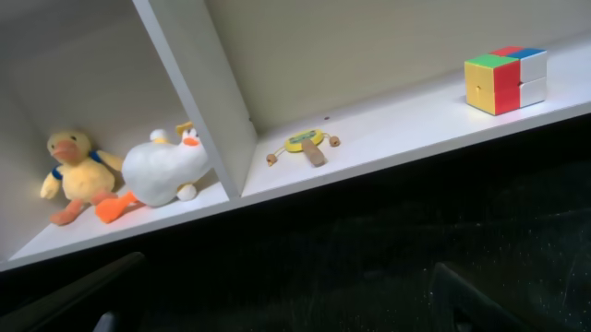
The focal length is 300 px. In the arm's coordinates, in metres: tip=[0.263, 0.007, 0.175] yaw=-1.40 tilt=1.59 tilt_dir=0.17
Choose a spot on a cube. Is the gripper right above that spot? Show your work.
Cube: pixel (505, 79)
Where the gripper would land: below the picture
Gap right in the picture ≈ 0.191 m
Gap up in the picture ≈ 0.222 m
Picture right, in the arm's axes = (cos(yaw), sin(yaw)) = (cos(-1.40), sin(-1.40)) = (0.170, -0.985)
Picture up, in the arm's axes = (-sin(yaw), cos(yaw)) = (0.985, 0.170)
Move = gap right · picture right + gap up · picture up = 0.191 · (0.170, -0.985) + 0.222 · (0.985, 0.170) = (0.251, -0.150) m
Target = tip + move = (0.263, 0.007) + (0.251, -0.150) = (0.514, -0.143) m
Distance to move = √(0.251² + (-0.150)²) = 0.292 m
Lined up (within 0.02 m)? 0.292 ≥ 0.02, so no
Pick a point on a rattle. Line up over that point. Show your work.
Rattle: pixel (305, 146)
Where the gripper would land: below the picture
Gap right in the picture ≈ -0.015 m
Gap up in the picture ≈ 0.261 m
Picture right, in the arm's axes = (cos(yaw), sin(yaw)) = (cos(-1.40), sin(-1.40)) = (0.170, -0.985)
Picture up, in the arm's axes = (-sin(yaw), cos(yaw)) = (0.985, 0.170)
Move = gap right · picture right + gap up · picture up = -0.015 · (0.170, -0.985) + 0.261 · (0.985, 0.170) = (0.255, 0.059) m
Target = tip + move = (0.263, 0.007) + (0.255, 0.059) = (0.518, 0.066) m
Distance to move = √(0.255² + 0.059²) = 0.262 m
Lined up before moving (within 0.02 m)? 0.262 ≥ 0.02, so no
